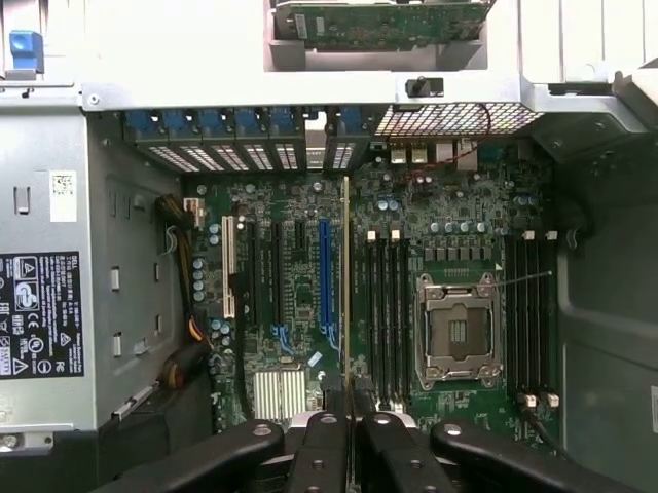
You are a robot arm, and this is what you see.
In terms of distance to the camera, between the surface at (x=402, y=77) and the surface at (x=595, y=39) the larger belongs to the surface at (x=595, y=39).
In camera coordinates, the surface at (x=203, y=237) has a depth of 35 centimeters.
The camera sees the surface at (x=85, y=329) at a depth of 21 centimeters.
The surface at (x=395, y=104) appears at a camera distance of 21 centimeters.
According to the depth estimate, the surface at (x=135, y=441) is 22 centimeters from the camera.
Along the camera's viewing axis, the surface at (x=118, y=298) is 24 centimeters out.
